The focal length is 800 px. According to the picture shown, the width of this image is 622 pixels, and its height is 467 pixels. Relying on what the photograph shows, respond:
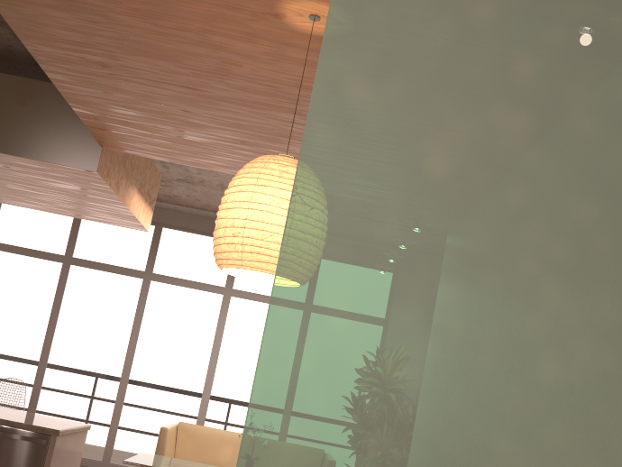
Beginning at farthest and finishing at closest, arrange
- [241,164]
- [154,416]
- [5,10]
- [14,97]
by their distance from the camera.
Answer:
[154,416] > [14,97] > [241,164] > [5,10]

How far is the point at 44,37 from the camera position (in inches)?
152

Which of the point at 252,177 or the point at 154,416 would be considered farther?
the point at 154,416

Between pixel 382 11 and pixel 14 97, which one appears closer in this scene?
pixel 382 11

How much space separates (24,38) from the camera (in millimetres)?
3924

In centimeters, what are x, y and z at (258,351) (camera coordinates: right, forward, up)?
(-66, 980, -146)

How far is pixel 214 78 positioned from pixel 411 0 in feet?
12.6

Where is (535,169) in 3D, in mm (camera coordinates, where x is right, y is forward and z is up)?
(54, 194, 15)

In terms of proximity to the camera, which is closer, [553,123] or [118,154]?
[553,123]

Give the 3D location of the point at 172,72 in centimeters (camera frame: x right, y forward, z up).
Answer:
(-68, 398, 79)

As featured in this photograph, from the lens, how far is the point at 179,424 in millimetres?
8430

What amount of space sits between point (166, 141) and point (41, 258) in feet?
17.7

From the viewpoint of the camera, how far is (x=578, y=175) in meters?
0.19

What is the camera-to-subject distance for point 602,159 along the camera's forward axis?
0.20m

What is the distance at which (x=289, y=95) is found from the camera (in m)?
3.96

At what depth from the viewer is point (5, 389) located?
9606 mm

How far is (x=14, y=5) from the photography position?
141 inches

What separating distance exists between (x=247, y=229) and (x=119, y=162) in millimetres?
3715

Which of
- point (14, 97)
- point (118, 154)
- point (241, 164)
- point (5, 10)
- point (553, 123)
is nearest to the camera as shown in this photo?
point (553, 123)

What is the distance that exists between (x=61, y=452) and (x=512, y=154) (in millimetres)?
5013

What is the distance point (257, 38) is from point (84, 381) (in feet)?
23.8

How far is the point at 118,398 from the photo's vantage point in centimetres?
962

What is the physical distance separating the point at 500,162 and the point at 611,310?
0.14 ft
